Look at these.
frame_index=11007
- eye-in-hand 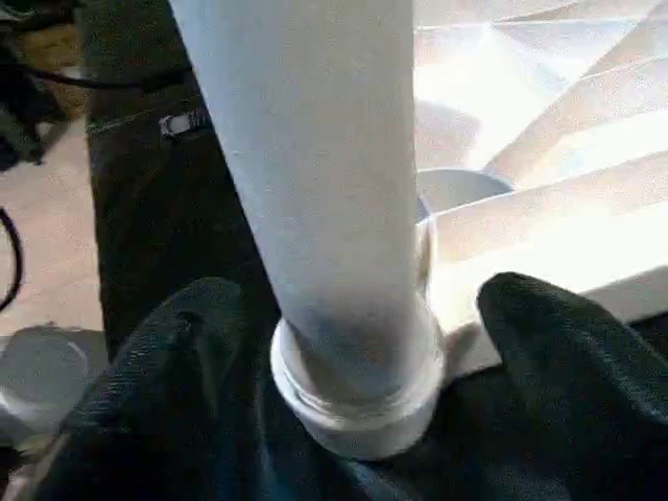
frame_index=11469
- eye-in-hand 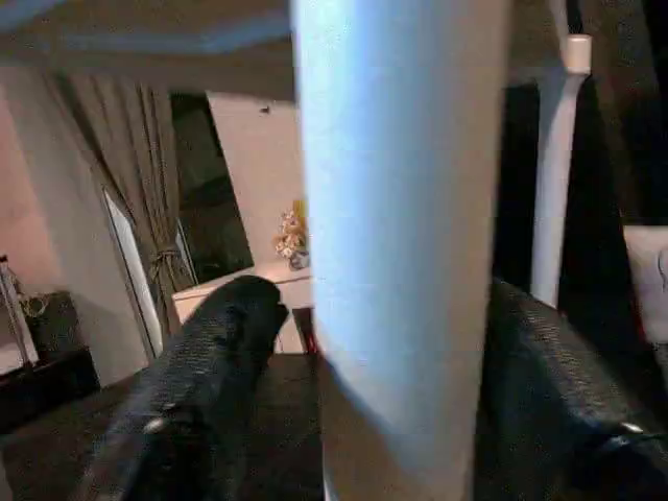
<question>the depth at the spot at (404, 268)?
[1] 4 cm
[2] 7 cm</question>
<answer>[2] 7 cm</answer>
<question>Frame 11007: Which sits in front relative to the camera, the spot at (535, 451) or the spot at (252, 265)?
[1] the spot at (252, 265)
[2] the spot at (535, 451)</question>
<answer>[2] the spot at (535, 451)</answer>
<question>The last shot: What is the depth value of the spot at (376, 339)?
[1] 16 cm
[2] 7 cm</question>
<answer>[2] 7 cm</answer>
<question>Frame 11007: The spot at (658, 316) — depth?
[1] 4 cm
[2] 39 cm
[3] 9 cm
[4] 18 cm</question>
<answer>[4] 18 cm</answer>
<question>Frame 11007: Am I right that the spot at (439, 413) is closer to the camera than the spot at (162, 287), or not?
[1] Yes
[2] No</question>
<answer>[1] Yes</answer>
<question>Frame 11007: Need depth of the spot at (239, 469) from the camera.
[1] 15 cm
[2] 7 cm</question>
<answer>[1] 15 cm</answer>
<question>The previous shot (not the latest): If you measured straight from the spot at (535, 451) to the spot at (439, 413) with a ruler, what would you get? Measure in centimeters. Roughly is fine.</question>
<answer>4 cm</answer>
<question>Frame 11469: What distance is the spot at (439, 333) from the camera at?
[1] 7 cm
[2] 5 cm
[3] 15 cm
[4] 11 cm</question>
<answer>[1] 7 cm</answer>
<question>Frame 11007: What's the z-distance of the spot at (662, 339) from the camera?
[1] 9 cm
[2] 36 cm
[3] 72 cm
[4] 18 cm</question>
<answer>[4] 18 cm</answer>
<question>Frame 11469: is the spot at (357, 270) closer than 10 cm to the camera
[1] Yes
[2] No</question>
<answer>[1] Yes</answer>
